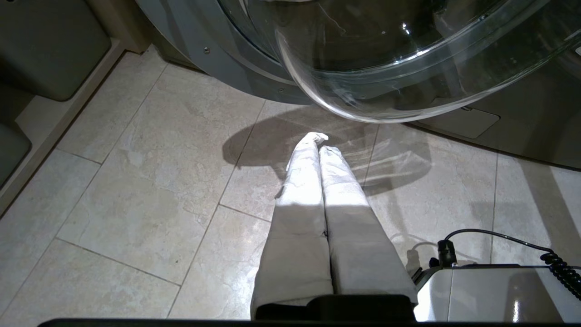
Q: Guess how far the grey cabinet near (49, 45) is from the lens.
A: 69.6 centimeters
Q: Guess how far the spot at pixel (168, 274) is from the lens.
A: 67.3 centimeters
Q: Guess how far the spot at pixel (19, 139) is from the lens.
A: 70.1 centimeters
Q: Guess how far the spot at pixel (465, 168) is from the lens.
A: 79.0 centimeters
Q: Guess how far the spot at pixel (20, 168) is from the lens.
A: 72.5 centimeters
